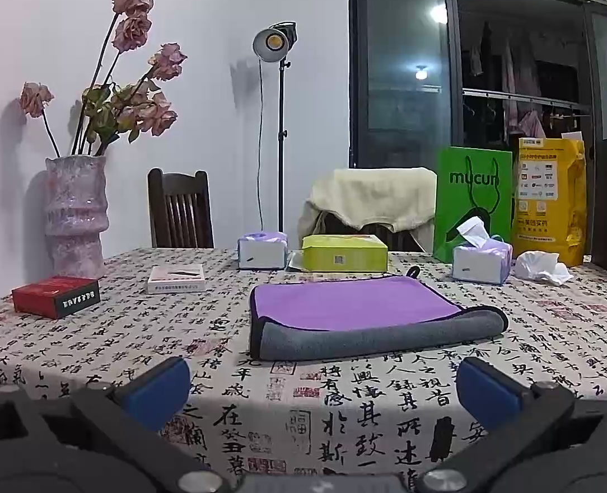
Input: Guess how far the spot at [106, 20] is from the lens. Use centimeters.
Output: 87.1 cm
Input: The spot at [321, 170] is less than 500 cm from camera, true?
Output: yes
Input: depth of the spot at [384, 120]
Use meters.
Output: 2.390 m
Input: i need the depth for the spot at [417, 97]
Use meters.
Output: 2.344 m
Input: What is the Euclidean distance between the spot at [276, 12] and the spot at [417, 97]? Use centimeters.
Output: 99.2 cm
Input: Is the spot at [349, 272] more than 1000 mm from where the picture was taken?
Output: no
